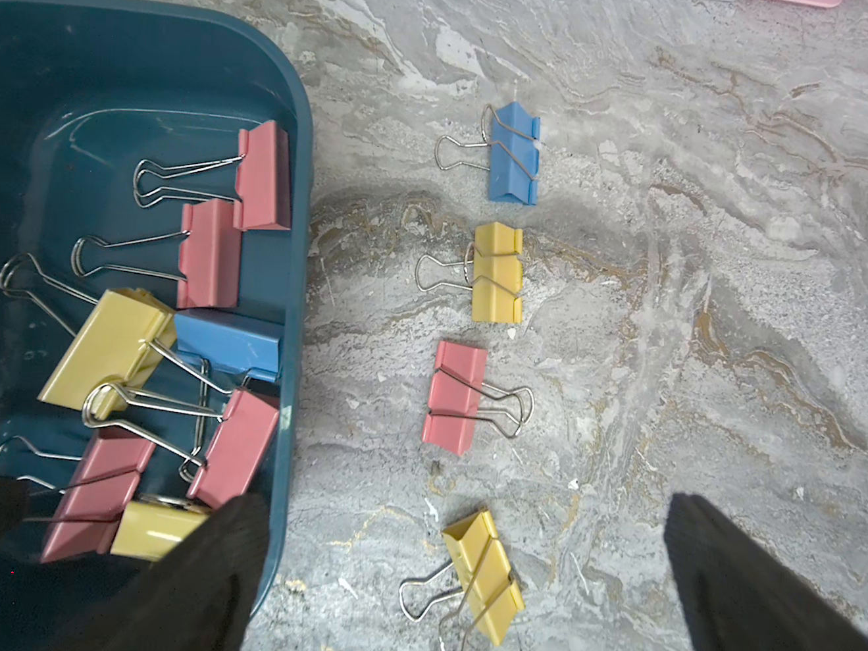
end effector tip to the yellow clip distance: 0.159 meters
